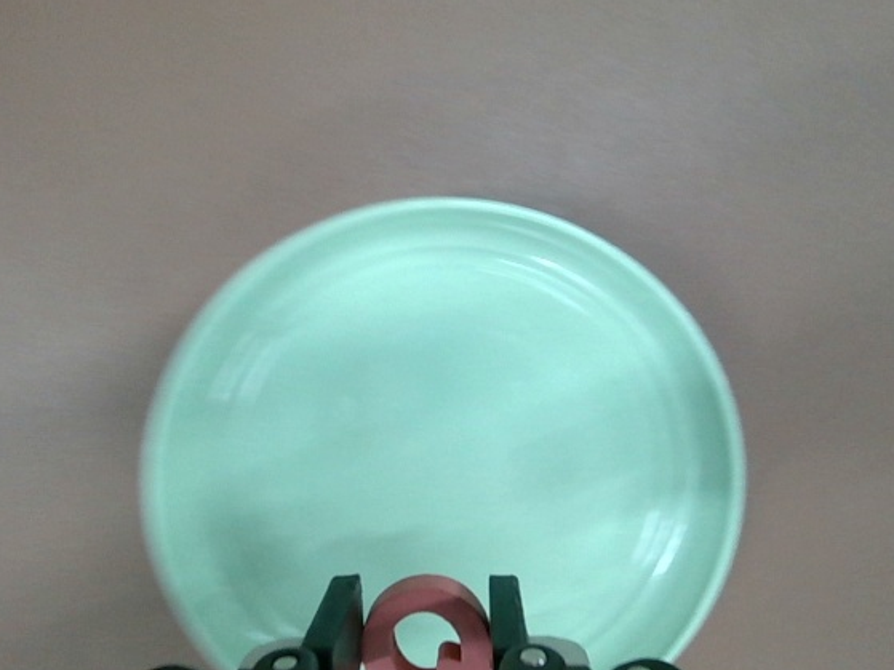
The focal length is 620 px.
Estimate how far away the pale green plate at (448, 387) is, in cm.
20.2
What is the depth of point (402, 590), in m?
0.15
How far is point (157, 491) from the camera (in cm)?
20.3
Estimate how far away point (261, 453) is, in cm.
22.2
